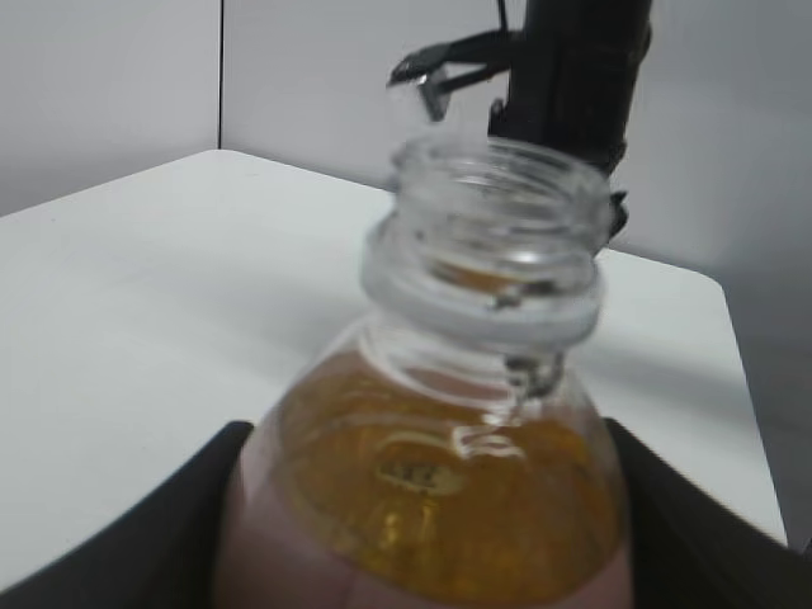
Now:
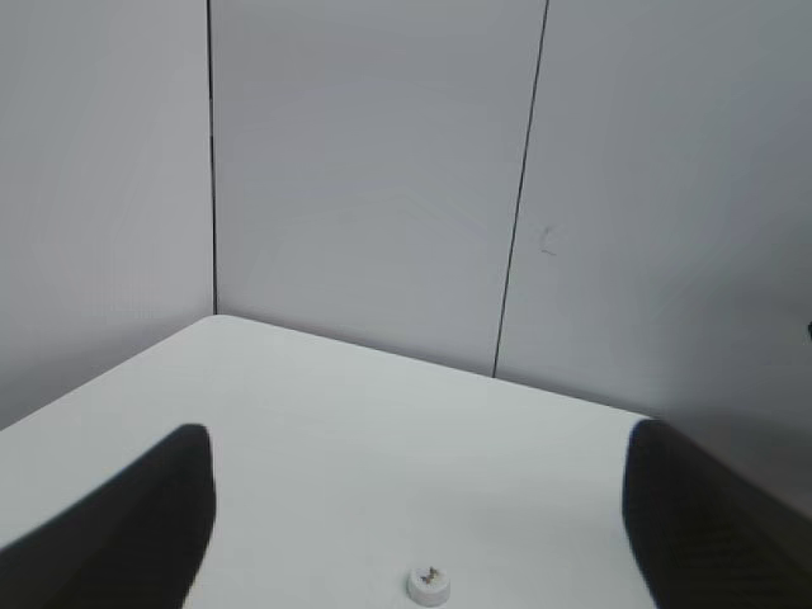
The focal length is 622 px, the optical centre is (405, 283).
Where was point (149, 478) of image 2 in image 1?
on the gripper
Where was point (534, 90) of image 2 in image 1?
out of view
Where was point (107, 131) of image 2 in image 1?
out of view
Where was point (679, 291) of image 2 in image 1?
[746, 122]
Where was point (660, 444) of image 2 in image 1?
on the gripper
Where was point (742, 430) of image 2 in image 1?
[792, 286]
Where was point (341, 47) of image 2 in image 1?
out of view
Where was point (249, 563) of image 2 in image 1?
[256, 365]
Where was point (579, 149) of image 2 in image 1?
out of view
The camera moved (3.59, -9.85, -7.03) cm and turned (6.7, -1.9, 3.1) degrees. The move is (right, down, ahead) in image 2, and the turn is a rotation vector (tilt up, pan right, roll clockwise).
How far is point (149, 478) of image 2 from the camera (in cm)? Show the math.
Match in image 1: it moves with the camera, so can't triangulate
Depth by eye ≈ 9.5 cm
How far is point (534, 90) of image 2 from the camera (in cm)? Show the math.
Match in image 1: out of view, so can't triangulate
Depth by eye ≈ 60.4 cm
